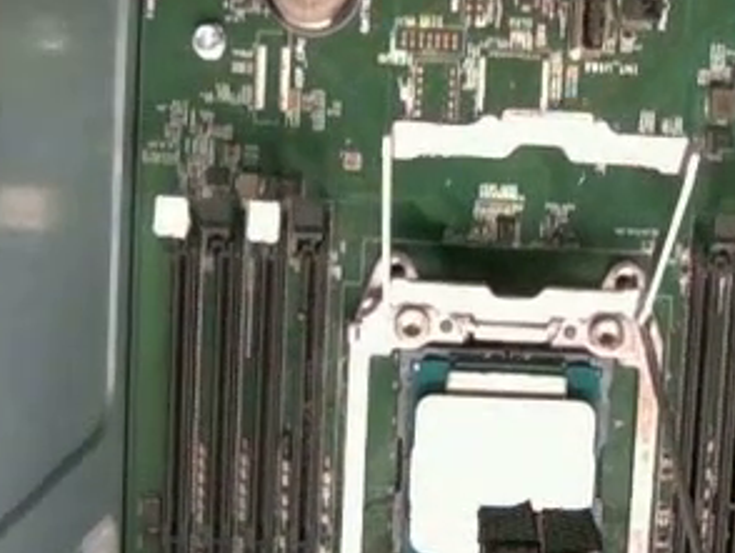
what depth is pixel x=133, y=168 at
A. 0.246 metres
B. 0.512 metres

A.

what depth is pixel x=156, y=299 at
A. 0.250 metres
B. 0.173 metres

A.

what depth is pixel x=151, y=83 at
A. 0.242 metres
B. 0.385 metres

A.

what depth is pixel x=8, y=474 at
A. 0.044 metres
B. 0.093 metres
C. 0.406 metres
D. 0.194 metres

D.

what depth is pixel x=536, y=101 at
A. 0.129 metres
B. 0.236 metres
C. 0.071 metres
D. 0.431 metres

B.

